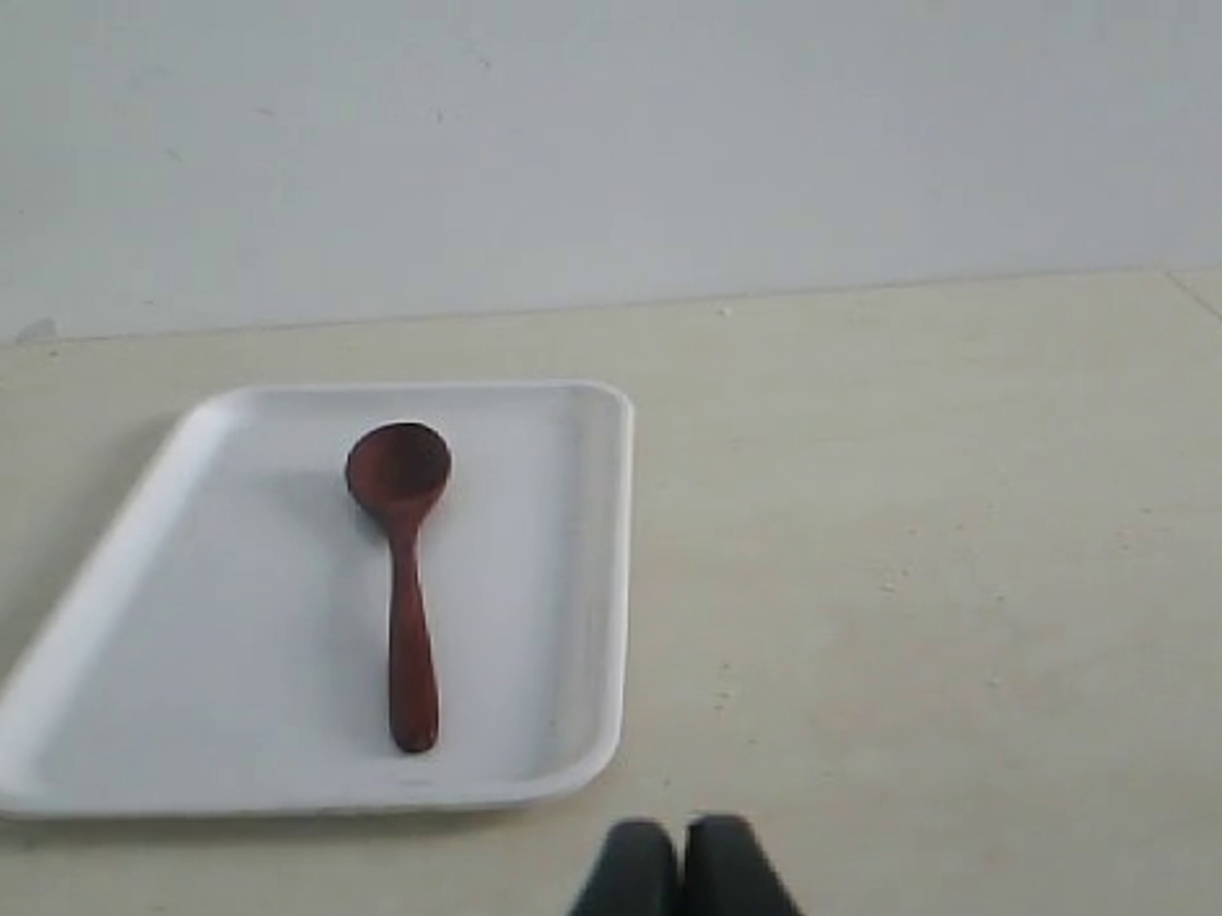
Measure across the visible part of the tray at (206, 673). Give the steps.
Real size ≈ 19.7 cm
Edges: (57, 605), (626, 594)
Apparent size = √((626 - 57)² + (605 - 594)²) = 569 px
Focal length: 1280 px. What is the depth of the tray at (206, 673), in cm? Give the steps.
Depth = focal length · real size / apparent size = 1280 · 19.7 / 569 = 44.3 cm
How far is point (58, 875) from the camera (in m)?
0.35
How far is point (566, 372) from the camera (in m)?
0.62
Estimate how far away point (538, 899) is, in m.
0.35
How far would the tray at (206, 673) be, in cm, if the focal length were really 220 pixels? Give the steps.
Depth = focal length · real size / apparent size = 220 · 19.7 / 569 = 7.6 cm
